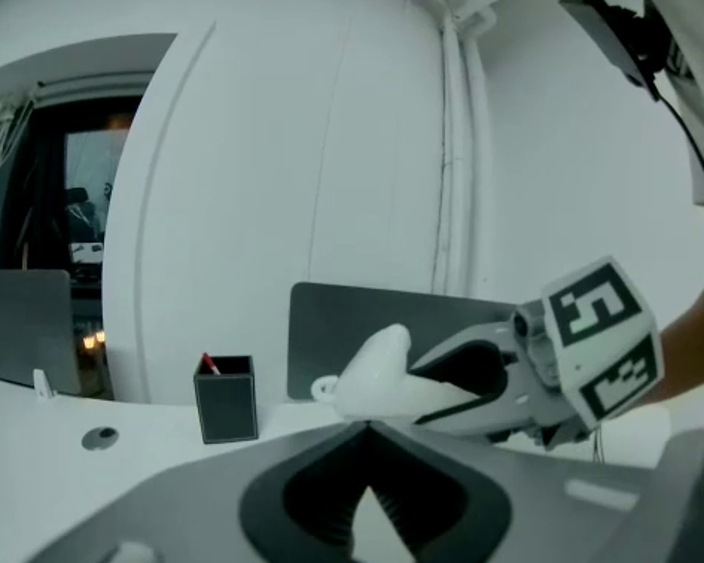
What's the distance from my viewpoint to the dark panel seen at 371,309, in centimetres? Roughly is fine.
45 centimetres
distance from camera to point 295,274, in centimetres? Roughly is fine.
62 centimetres
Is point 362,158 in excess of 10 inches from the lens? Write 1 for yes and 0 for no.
1
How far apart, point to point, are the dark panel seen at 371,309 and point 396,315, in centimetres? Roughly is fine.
7 centimetres
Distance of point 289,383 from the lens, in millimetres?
386 millimetres
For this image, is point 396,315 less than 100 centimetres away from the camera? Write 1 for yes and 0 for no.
1
